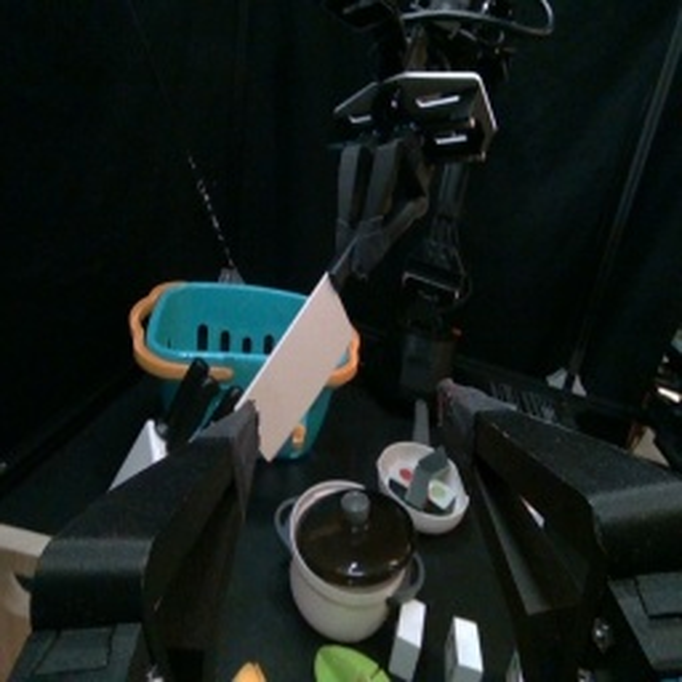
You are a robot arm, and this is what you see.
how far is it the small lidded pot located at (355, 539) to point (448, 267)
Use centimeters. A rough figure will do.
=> 36
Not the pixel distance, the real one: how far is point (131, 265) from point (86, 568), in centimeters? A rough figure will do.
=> 53
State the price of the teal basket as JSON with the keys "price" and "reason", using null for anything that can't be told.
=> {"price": null, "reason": "The photo shows no price tag or other sign of what the basket cost."}
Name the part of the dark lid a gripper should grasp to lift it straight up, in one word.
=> Knob
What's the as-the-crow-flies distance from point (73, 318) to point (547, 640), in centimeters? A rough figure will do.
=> 50
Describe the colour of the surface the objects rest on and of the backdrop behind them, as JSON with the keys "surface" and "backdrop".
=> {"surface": "black", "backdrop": "black"}
